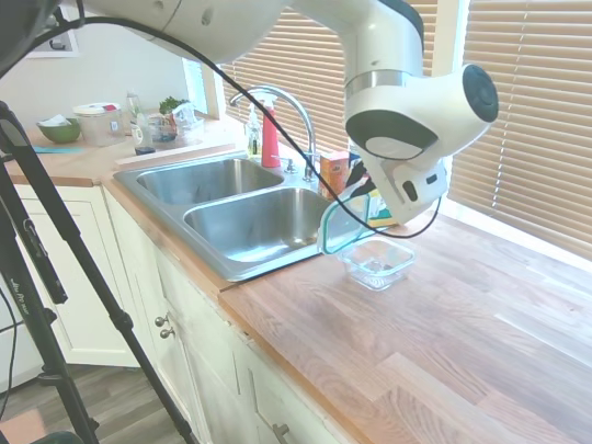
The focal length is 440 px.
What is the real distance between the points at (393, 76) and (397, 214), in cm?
25.1
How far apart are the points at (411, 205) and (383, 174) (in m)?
0.077
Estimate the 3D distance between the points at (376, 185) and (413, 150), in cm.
18.9
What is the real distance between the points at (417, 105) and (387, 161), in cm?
14.1
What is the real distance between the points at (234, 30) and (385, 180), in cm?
37.9
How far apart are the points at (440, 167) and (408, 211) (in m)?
0.078
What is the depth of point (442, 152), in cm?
55.2
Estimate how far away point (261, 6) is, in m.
0.333
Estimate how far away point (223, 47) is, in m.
0.340
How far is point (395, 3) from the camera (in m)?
0.493
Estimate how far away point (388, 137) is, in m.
0.488
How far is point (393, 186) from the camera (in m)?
0.672
